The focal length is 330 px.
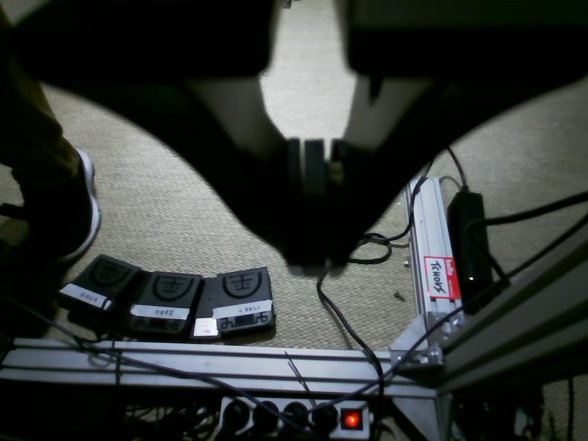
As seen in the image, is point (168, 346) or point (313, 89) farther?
point (313, 89)

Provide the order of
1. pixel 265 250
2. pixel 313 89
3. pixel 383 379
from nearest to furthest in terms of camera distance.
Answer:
1. pixel 383 379
2. pixel 265 250
3. pixel 313 89

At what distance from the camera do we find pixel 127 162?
79.2 cm

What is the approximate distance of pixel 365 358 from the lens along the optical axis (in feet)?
1.66

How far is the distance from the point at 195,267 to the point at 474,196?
1.799ft

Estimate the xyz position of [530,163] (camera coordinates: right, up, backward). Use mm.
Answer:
(538, 129, -737)

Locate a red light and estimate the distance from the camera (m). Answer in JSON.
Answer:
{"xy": [352, 420], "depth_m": 0.456}

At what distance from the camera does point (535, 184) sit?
0.70m

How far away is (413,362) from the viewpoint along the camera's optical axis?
0.46 m

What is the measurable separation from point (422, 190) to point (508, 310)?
397 millimetres

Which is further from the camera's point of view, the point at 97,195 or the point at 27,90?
the point at 97,195

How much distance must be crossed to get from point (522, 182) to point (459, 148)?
0.497ft

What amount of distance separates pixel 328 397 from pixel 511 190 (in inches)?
22.63

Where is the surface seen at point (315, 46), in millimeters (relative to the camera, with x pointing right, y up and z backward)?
(65, 535, -1012)

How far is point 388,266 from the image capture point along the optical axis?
62.0 centimetres

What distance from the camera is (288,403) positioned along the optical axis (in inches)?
18.74

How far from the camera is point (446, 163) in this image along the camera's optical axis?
750mm

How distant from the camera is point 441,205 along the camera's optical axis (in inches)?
24.75
